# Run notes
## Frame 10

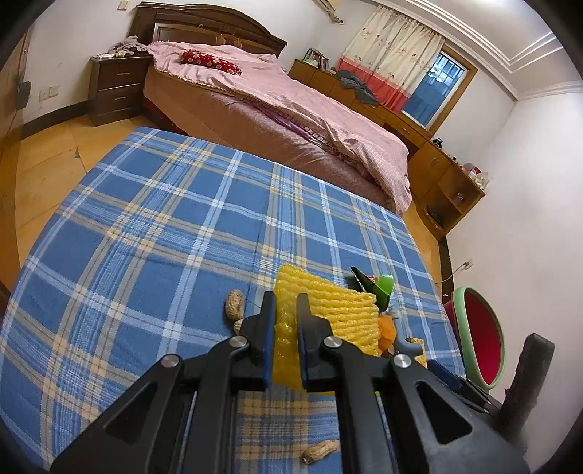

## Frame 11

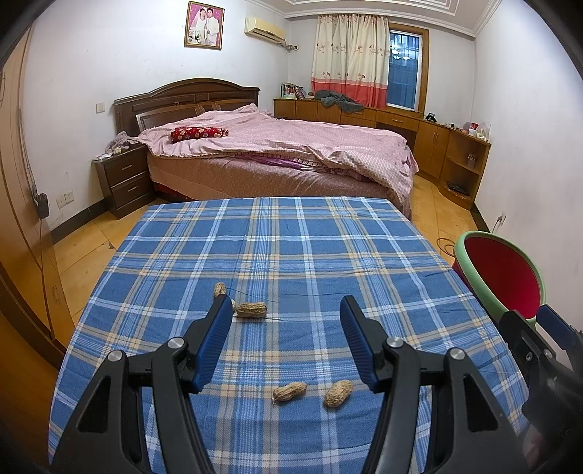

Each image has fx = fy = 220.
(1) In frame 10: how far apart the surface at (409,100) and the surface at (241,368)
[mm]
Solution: 3767
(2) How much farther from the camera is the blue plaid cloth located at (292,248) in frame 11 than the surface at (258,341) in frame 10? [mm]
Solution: 258
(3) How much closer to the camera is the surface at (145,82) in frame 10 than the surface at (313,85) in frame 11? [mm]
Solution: 1968
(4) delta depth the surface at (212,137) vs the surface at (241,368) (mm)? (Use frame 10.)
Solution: 936
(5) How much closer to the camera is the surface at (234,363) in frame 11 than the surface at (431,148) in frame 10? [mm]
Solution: 2139
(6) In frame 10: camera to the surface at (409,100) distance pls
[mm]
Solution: 2535
